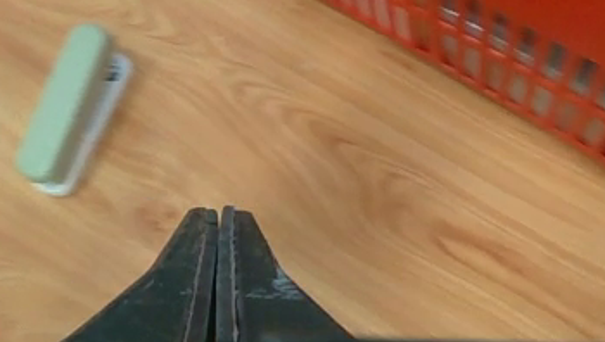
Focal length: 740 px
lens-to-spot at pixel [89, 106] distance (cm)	44.6
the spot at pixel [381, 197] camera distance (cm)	44.2
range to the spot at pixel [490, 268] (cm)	42.1
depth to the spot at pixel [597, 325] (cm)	40.5
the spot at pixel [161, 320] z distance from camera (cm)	8.8
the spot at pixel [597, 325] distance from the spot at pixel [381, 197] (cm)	12.9
